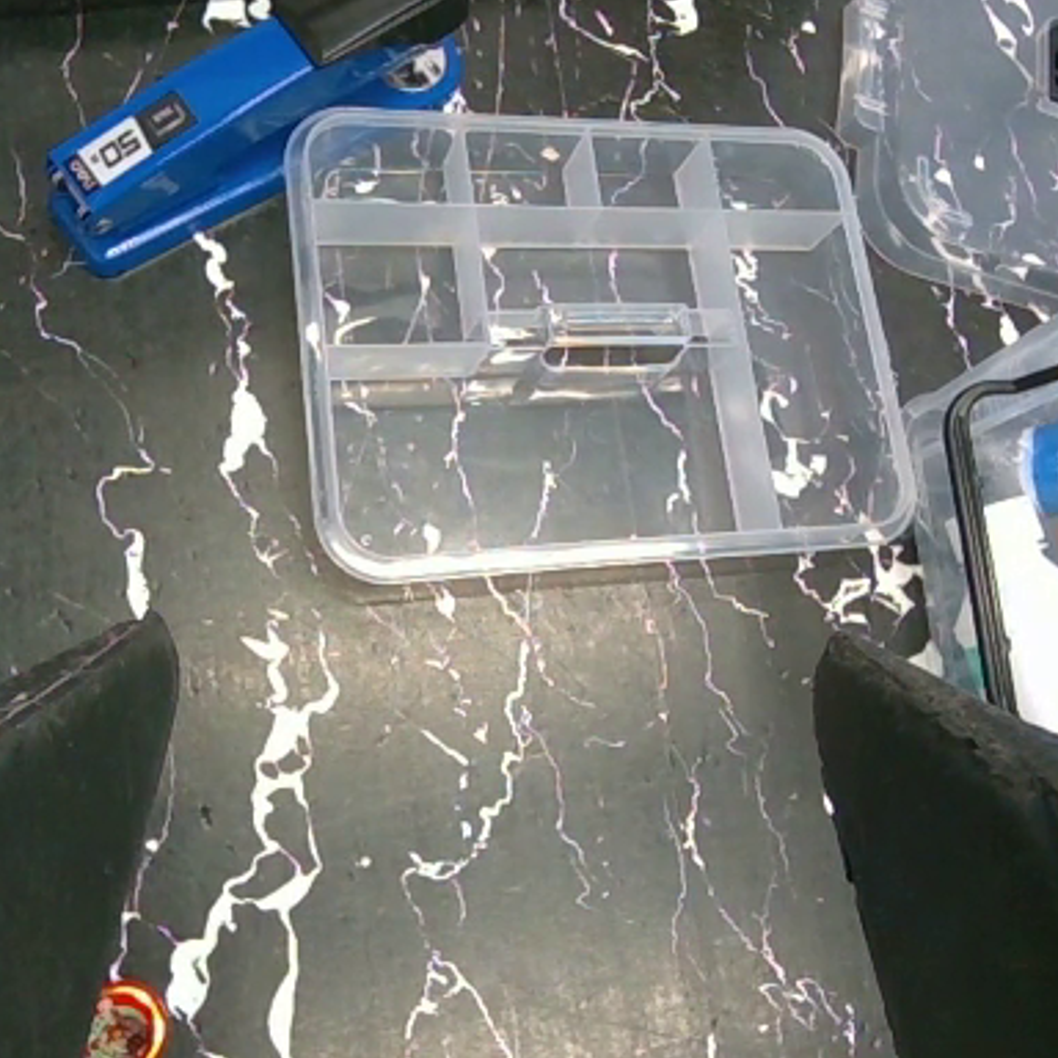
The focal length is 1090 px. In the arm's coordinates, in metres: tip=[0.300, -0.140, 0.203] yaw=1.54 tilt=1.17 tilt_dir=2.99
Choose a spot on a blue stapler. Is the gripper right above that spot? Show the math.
Blue stapler: at (185, 155)
Going straight down, the gripper lands at: (326, 751)
Error right in the picture ≈ -0.055 m
Error up in the picture ≈ 0.168 m
Picture right, in the arm's axes = (cos(yaw), sin(yaw)) = (cos(1.54), sin(1.54)) = (0.031, 1.000)
Picture up, in the arm's axes = (-sin(yaw), cos(yaw)) = (-1.000, 0.031)
Move = error right × picture right + error up × picture up = -0.055 × (0.031, 1.000) + 0.168 × (-1.000, 0.031) = (-0.170, -0.050) m
New position = tip + move = (0.300, -0.140) + (-0.170, -0.050) = (0.130, -0.190) m
Length of the move = √((-0.170)² + (-0.050)²) = 0.177 m
Lined up (within 0.02 m)? 0.177 ≥ 0.02, so no
